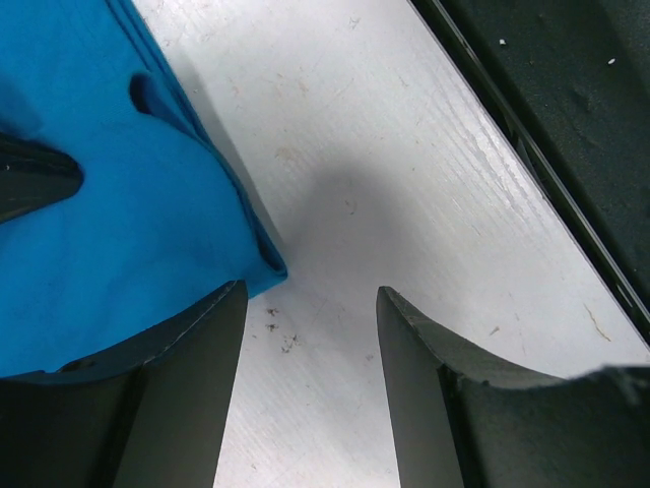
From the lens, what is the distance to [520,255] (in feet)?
0.49

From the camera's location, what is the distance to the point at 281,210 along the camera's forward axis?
162mm

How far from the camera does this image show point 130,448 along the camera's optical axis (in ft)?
0.22

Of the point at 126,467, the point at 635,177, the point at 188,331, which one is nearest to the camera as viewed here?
the point at 126,467

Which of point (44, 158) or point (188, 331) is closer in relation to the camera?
point (188, 331)

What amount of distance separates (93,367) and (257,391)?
12.2 cm

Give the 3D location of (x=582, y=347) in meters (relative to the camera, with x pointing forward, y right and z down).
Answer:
(0.151, 0.100, 0.038)

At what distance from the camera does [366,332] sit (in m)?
0.17

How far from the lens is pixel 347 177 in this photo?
15.3cm

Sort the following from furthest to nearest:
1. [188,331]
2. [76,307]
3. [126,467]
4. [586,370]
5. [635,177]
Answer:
1. [76,307]
2. [586,370]
3. [635,177]
4. [188,331]
5. [126,467]

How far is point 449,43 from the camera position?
0.14 m

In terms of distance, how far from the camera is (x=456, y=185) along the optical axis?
14.7 cm

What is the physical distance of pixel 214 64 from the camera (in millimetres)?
153

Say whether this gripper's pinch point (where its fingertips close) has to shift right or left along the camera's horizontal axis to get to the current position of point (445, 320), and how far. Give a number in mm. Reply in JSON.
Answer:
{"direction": "right", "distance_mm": 54}

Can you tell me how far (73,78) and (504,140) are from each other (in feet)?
0.57

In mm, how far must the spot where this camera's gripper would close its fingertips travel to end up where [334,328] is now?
28

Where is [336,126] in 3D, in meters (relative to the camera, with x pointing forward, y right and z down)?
(0.150, 0.005, -0.046)

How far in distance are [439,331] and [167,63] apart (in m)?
0.14

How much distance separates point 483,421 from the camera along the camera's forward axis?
51 millimetres

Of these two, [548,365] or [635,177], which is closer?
[635,177]

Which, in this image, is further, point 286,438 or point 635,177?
point 286,438

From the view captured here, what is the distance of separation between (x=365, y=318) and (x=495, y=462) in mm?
112

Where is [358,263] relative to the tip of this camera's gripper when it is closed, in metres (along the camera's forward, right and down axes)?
(0.011, 0.019, -0.011)

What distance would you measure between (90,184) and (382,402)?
0.16 meters

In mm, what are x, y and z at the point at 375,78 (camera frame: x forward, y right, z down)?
(143, 19, -61)

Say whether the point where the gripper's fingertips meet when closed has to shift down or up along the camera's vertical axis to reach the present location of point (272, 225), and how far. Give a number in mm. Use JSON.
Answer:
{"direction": "up", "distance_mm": 27}

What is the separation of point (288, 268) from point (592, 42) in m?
0.13
